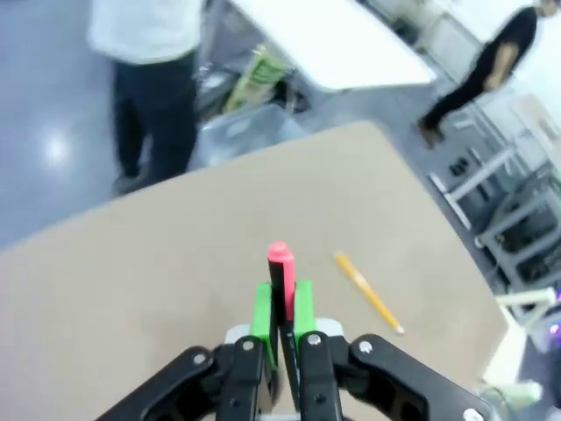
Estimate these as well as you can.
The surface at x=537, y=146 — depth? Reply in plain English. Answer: The camera is separated from the surface at x=537, y=146 by 292.7 centimetres.
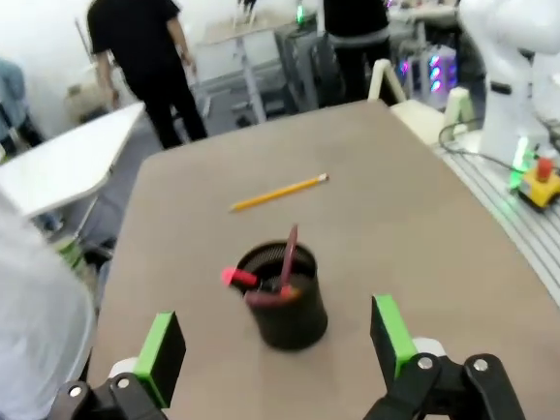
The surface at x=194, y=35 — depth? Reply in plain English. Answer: The camera is separated from the surface at x=194, y=35 by 371.6 centimetres.
